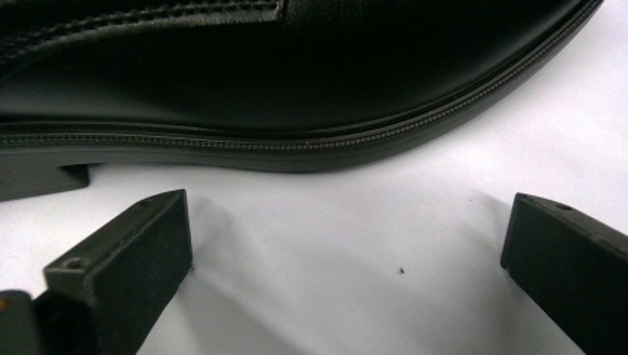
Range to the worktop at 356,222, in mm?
128 millimetres

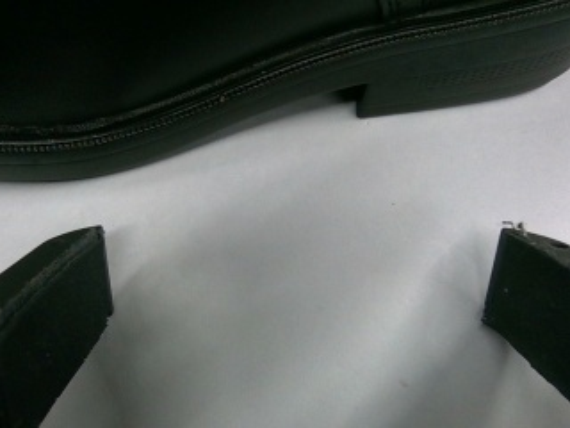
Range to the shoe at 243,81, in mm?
104 millimetres

